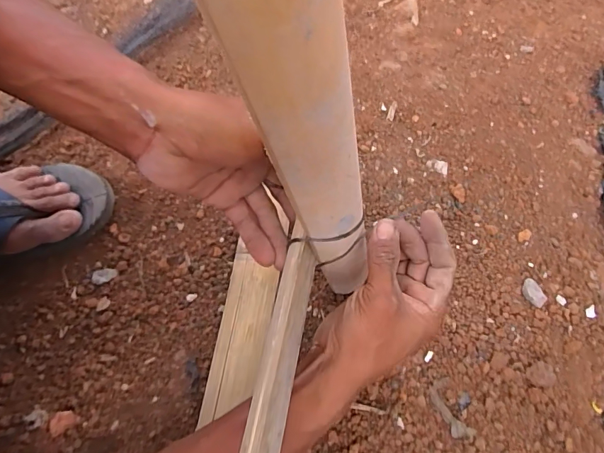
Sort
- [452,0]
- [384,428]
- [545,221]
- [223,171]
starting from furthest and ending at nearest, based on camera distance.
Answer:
[452,0] > [545,221] > [384,428] > [223,171]

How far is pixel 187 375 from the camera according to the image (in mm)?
448

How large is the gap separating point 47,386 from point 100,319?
75 millimetres

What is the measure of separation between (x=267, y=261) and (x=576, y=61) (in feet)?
1.670

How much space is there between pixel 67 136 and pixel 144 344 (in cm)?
31.1

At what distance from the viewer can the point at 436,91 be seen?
505 millimetres

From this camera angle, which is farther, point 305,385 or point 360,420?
point 360,420

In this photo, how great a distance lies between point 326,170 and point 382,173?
0.311 m

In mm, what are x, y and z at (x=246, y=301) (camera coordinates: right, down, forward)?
(-51, 73, 440)

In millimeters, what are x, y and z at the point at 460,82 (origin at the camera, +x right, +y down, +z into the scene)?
(213, -193, 501)

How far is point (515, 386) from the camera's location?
379 millimetres

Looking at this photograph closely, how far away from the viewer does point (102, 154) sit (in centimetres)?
57.2

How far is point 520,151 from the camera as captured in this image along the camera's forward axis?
450 millimetres

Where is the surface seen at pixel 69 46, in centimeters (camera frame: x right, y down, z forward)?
(-13.7, -11.0, 26.2)

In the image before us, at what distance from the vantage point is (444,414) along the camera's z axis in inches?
14.78

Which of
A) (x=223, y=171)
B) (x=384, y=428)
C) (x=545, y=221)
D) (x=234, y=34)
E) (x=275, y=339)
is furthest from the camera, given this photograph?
(x=545, y=221)

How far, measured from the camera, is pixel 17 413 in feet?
1.582

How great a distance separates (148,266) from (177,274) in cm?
3.7

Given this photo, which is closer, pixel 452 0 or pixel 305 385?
pixel 305 385

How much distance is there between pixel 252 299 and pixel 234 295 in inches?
0.80

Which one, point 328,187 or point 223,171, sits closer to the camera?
point 328,187

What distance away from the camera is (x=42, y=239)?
0.507 m

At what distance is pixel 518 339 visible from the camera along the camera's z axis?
391 mm
